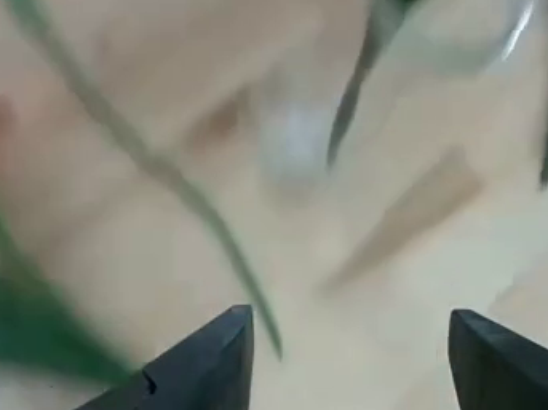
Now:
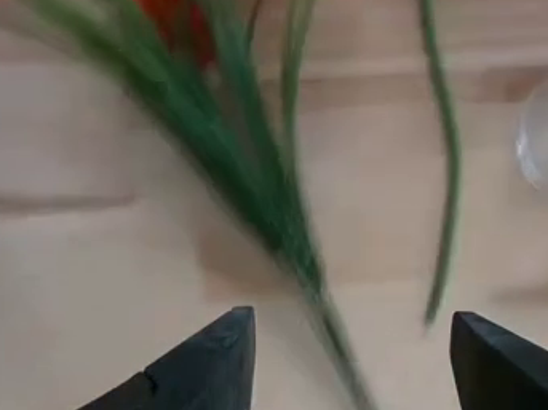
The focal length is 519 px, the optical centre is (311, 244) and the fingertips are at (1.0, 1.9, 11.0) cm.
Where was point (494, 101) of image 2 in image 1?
[212, 141]
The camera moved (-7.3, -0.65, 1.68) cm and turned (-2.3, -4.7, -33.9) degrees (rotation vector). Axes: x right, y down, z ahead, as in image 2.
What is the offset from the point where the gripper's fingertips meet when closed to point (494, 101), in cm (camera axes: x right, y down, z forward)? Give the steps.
In image 1: (212, 141)
Lens distortion: small
Corrected for the turn = (212, 141) rotated by (2.3, 4.7, 33.9) degrees = (332, 95)
Shift in x = 332 − 494 = -162 px
Pixels from centre = 332 − 311 = 21 px
Depth = (focal length × move right − pixels from centre × move ahead) / shift = (519 × (-7.3) − 21 × 1.68) / (-162) = (-3788.7 − 35.28) / (-162) = -3823.98 / (-162) = 23.6 cm
Right of the camera = (x − centre x) × depth / focal length = (494 − 311) × 23.6 / 519 = 8.3 cm
Down from the camera = (y − centre y) × depth / focal length = (101 − 244) × 23.6 / 519 = -6.5 cm
From the fingertips = (right, down, depth) − fingertips = (8.3, -6.5, 23.6) − (1.0, 1.9, 11.0) = (7.3, -8.4, 12.6) cm
Between the fingers? no
